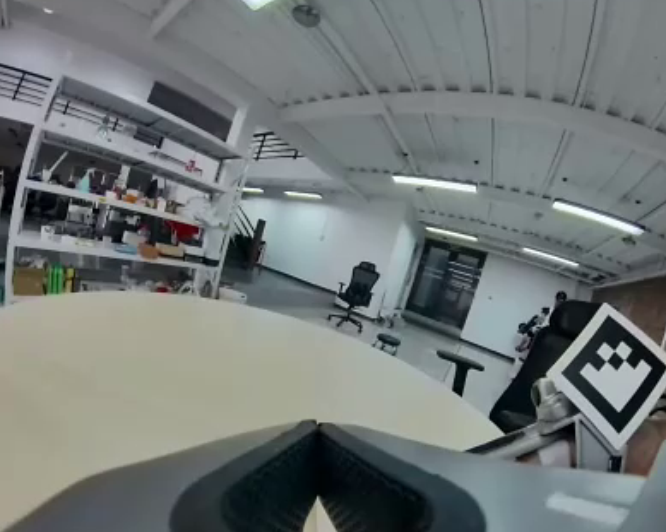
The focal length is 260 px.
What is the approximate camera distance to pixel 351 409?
406 mm

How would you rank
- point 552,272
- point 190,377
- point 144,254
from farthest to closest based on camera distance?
point 552,272
point 144,254
point 190,377

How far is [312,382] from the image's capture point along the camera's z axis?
46.7cm

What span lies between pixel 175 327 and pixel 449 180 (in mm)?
3667

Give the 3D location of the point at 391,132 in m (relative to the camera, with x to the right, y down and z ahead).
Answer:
(0.779, -1.778, 3.279)

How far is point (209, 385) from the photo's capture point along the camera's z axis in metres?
0.343

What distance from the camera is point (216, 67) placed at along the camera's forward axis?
250.0 centimetres

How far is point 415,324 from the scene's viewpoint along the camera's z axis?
5.392 meters

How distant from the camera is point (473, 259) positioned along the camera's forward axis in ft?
16.782

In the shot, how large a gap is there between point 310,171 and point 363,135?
1.992 metres

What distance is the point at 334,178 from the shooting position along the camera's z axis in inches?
190.06

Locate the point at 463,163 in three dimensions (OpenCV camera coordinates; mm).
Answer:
(1861, -1495, 3472)

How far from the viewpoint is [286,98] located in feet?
10.263

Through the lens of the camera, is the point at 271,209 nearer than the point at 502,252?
No

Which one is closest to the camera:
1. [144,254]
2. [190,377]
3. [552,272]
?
[190,377]

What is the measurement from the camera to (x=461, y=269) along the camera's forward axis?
5.186m

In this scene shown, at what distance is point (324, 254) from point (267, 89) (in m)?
3.415

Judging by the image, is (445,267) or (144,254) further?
(445,267)

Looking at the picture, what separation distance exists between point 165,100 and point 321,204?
5644mm

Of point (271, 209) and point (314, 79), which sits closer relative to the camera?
point (314, 79)

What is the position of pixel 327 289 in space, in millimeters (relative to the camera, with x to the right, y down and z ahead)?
(-111, 524, 5661)

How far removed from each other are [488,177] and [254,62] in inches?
135.94

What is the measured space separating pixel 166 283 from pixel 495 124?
3.874 metres
